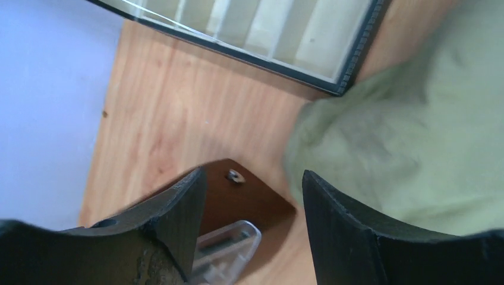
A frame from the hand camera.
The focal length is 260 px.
Query: Do you need to move left to be aligned with the olive cloth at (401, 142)?
[A] Yes
[B] No
Result: [B]
Query: How far in the gripper's pointing direction does the olive cloth lie beyond the fingertips?
[A] 5.5cm
[B] 10.4cm
Result: [A]
